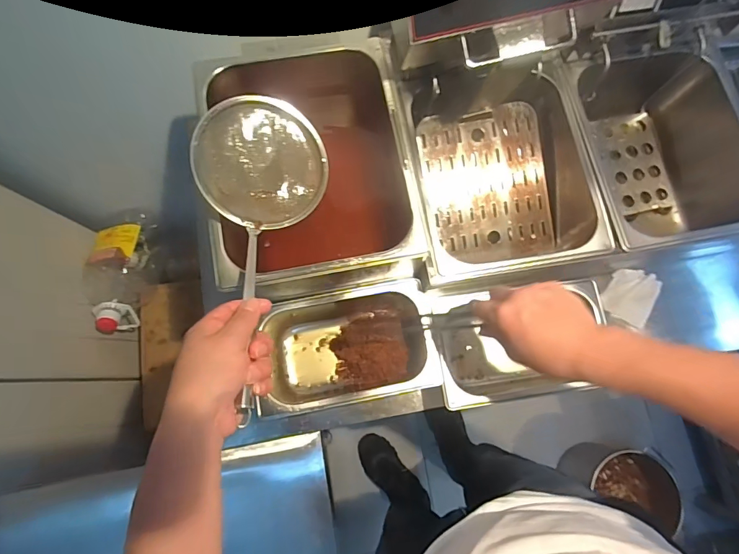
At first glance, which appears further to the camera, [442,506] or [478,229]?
[442,506]

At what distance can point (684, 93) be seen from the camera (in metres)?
0.719

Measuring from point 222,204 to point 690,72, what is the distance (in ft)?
2.589

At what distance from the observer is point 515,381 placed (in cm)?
69.2

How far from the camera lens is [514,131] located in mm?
703

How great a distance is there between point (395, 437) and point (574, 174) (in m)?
1.046

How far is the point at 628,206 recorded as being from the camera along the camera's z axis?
2.503 ft

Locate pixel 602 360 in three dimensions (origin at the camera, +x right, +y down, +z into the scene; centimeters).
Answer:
(21.5, 7.7, 38.1)

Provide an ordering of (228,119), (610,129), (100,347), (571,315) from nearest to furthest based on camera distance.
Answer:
(571,315) < (228,119) < (610,129) < (100,347)

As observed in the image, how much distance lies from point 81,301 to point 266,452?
70.1 centimetres

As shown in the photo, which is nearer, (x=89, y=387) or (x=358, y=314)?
(x=358, y=314)

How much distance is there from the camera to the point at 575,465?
4.609ft

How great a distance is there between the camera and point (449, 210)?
70.8cm

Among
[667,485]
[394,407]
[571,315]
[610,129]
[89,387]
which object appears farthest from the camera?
[667,485]

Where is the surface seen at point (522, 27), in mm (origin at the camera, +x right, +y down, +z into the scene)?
(180, -293, 489)

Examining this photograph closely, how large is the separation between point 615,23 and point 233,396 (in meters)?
0.726

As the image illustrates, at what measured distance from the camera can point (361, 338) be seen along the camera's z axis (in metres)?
0.668

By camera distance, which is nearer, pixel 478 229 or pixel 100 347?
pixel 478 229

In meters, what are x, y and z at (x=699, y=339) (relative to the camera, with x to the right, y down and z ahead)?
(1.471, 0.277, 1.834)

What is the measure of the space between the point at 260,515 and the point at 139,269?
83.7cm

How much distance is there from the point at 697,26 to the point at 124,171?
1.281 meters

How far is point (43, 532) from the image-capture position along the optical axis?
2.469 feet

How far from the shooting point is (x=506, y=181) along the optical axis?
70.6cm
